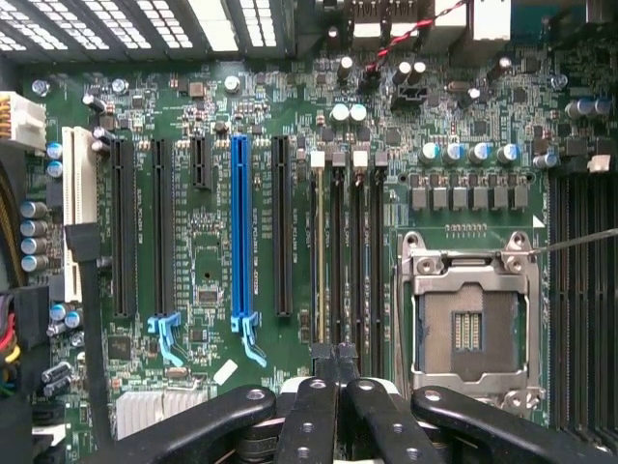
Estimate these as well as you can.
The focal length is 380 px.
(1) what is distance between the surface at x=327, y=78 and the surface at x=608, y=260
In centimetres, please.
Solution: approx 17.6 cm
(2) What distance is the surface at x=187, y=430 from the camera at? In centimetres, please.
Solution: The surface at x=187, y=430 sits about 8.3 cm away.
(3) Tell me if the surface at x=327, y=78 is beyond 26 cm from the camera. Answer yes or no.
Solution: no
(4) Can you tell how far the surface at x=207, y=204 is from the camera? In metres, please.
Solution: I'd say 0.200 m.
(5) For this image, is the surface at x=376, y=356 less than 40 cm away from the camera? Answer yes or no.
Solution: yes
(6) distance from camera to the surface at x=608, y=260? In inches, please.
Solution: The depth is 7.8 in.
